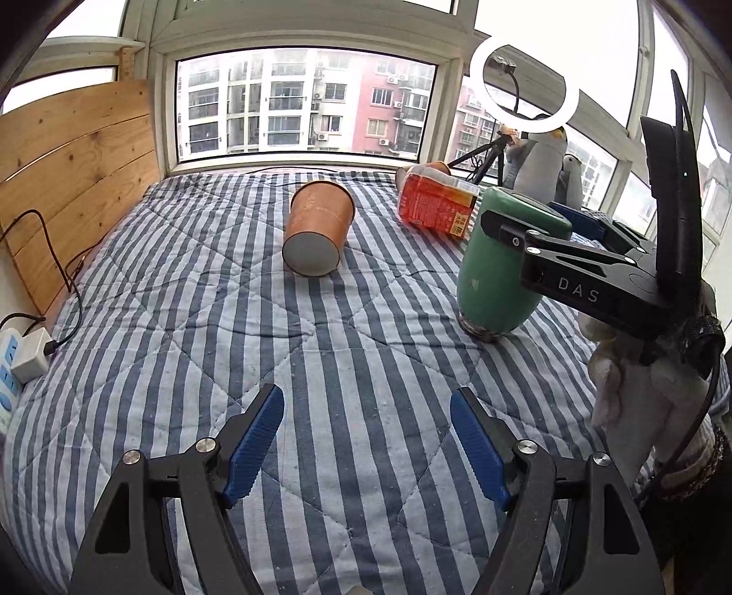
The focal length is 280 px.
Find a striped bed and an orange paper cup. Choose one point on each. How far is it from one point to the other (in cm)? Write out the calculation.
Striped bed: pixel (220, 321), depth ≈ 20.4 cm
Orange paper cup: pixel (318, 234), depth ≈ 22.9 cm
Offset in the image plane ≈ 10.6 cm
Depth offset = 22.9 − 20.4 = 2.5 cm
Distance = √(offset in the image plane² + depth offset²) = √(10.6² + 2.5²) = 10.9 cm
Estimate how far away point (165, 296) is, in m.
0.21
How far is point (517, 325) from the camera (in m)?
0.21
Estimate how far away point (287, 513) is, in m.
0.12
